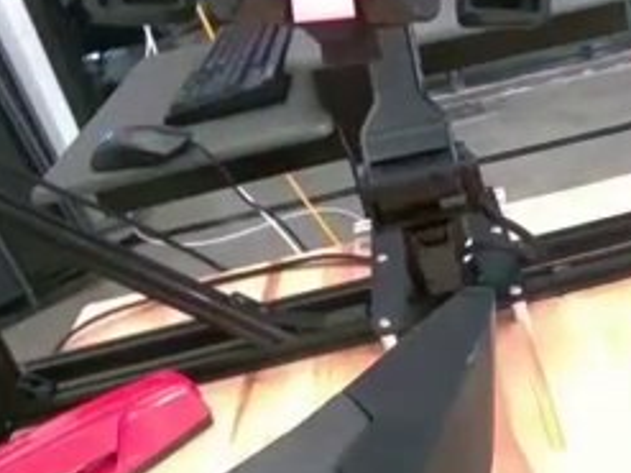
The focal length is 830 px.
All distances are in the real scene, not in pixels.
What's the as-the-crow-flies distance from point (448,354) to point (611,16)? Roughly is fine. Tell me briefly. They're about 95 cm apart.
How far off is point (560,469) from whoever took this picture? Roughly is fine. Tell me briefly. About 50 cm from the camera.
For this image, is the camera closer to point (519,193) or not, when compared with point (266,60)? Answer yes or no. no
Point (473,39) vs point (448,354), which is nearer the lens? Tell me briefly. Point (448,354) sits closer.
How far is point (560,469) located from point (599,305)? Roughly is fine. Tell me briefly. Somewhere around 17 cm.
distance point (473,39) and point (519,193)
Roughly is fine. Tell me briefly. 177 cm or so.
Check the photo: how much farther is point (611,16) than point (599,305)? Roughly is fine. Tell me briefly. Something like 31 cm.
